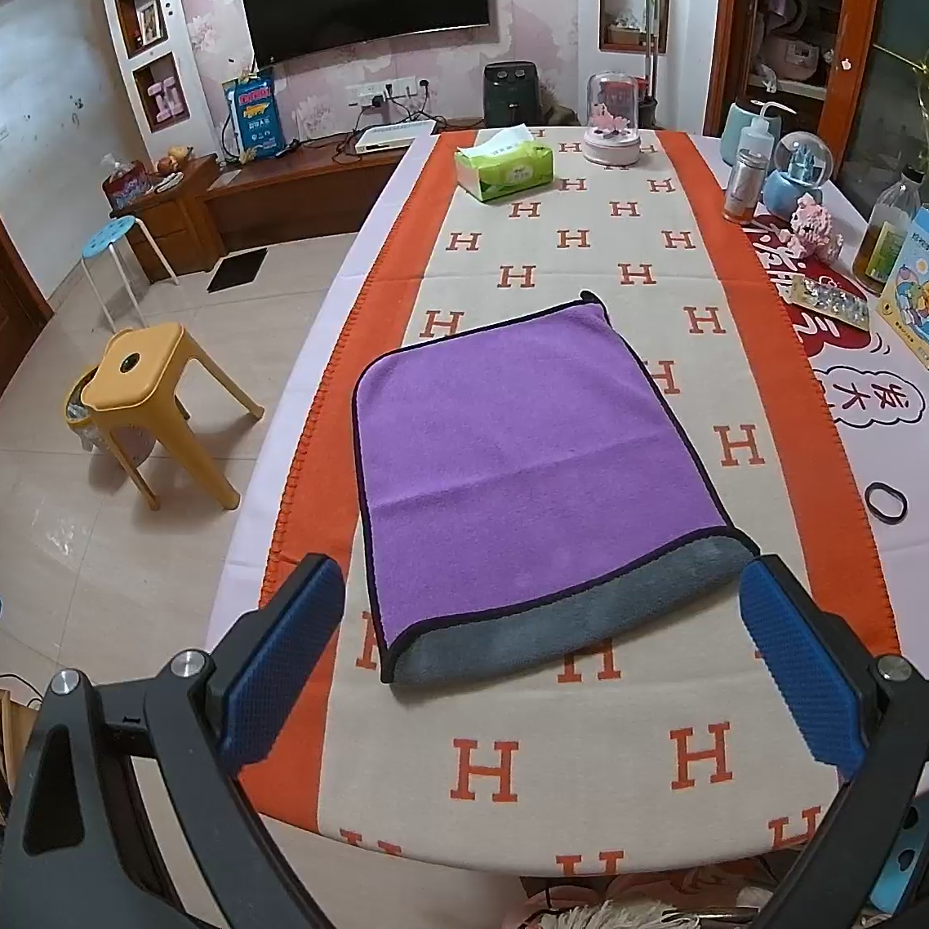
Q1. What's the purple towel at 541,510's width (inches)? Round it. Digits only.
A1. 12

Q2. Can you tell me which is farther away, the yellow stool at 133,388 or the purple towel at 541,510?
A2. yellow stool

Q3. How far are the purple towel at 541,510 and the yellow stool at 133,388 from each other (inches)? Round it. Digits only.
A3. 44

